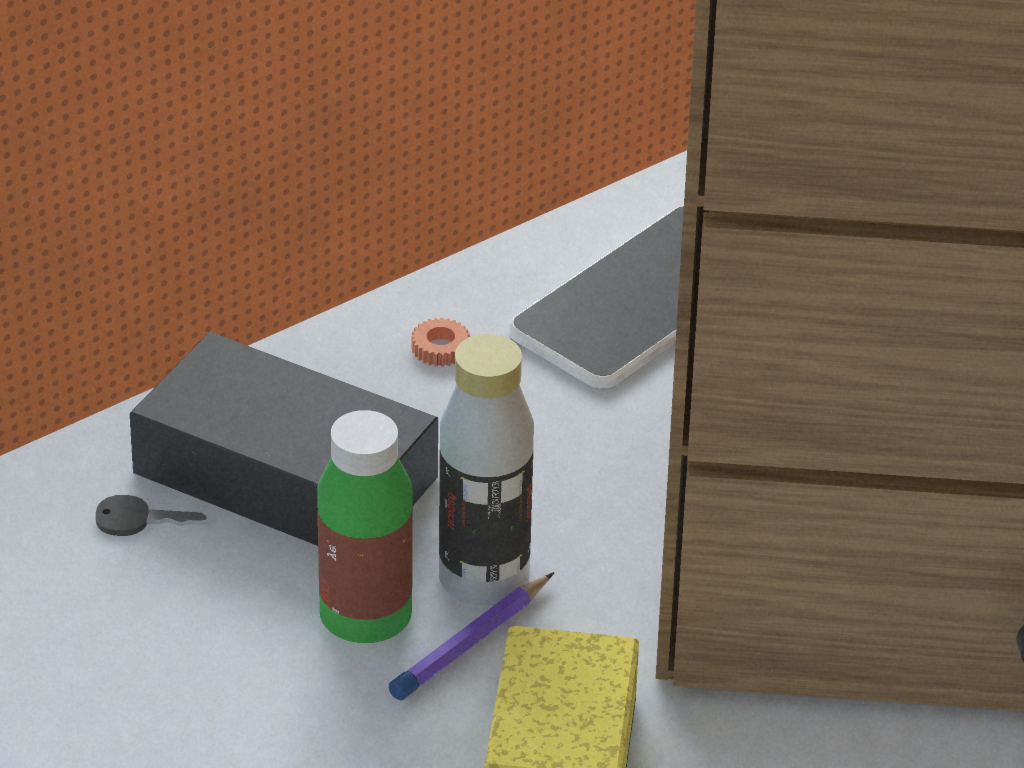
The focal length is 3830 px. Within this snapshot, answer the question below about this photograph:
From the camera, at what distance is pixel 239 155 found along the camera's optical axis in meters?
2.382

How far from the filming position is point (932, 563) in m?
1.677

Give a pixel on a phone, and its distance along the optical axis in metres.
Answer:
(611, 309), 1.944 metres

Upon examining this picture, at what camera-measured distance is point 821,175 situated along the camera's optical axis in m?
1.547

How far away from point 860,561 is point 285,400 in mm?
312

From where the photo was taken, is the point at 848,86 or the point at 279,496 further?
the point at 279,496

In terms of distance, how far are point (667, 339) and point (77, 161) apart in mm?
514

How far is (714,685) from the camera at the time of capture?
1736mm

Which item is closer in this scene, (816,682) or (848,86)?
(848,86)

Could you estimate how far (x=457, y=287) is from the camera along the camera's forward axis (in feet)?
6.459

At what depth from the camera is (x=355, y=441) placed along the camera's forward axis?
1.707 meters

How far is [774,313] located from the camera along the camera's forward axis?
62.78 inches

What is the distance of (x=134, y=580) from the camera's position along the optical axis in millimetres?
1796

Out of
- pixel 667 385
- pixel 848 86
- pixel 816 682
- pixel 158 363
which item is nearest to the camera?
pixel 848 86

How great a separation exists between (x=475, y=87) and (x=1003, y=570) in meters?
0.885

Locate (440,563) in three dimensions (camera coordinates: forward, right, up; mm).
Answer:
(1792, -33, -84)

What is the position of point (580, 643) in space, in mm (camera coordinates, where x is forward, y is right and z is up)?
(1712, 31, -116)

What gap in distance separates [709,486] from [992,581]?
0.134m

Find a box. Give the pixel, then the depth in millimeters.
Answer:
[260, 433], 1817 millimeters
